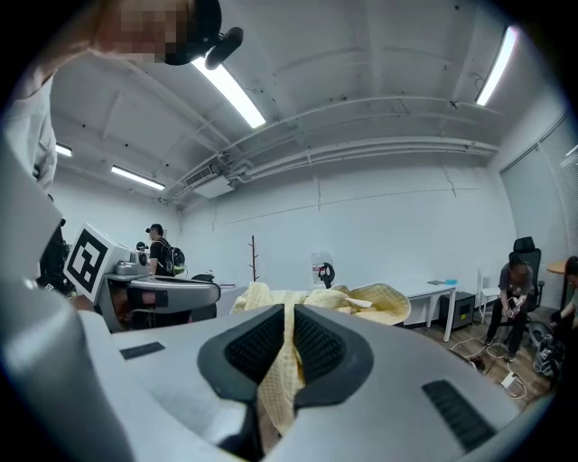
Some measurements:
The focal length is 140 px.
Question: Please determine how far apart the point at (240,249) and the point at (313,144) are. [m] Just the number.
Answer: 2.50

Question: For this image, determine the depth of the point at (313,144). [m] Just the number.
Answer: 2.31

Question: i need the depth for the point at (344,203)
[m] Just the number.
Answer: 2.04

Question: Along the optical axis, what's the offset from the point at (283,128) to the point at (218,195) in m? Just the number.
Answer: 0.89

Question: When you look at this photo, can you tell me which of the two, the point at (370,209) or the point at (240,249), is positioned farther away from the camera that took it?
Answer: point at (240,249)

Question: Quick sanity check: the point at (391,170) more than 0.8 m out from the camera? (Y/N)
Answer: Y

